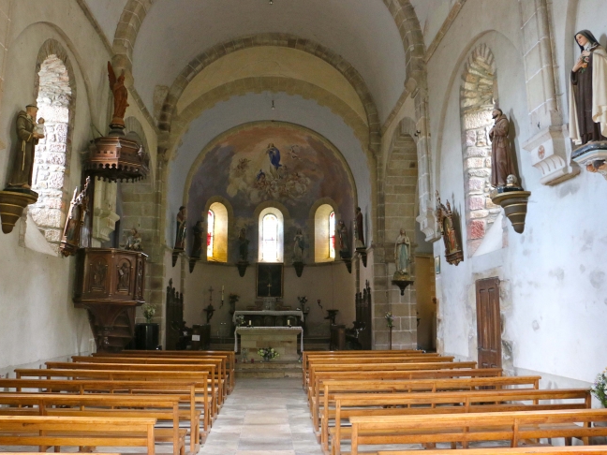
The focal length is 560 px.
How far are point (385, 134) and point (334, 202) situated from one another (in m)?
6.69

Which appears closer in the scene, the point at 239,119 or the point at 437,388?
the point at 437,388

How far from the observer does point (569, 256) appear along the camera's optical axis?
6.47 metres

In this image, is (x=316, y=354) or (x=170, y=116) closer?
(x=316, y=354)

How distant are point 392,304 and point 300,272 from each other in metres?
7.01

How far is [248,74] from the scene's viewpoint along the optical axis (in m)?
18.2

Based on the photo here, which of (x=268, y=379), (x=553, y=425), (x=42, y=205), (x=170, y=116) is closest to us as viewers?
(x=553, y=425)

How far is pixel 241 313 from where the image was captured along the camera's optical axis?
64.3ft

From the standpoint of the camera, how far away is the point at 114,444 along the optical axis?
387 cm

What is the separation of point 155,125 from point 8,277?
9.26 m

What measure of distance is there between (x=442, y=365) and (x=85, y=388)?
16.0 ft

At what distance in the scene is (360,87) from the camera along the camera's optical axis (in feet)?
55.3

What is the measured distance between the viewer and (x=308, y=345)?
20175mm

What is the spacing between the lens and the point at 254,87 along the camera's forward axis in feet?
60.2

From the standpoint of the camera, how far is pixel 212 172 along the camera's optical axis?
21872 mm

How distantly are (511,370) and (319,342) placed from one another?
1351 centimetres

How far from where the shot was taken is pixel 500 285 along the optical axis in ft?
27.4

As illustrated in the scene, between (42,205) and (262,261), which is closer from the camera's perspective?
(42,205)

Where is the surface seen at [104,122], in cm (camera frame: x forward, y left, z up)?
(1111, 393, 208)

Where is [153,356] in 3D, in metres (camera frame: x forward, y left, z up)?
(10.28, 2.75, -2.35)

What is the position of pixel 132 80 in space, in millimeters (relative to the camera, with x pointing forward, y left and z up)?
(12478, 3792, 3272)

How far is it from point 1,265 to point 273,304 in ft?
50.0

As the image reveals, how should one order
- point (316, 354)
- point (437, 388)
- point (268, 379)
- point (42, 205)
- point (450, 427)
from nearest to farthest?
point (450, 427)
point (437, 388)
point (42, 205)
point (316, 354)
point (268, 379)
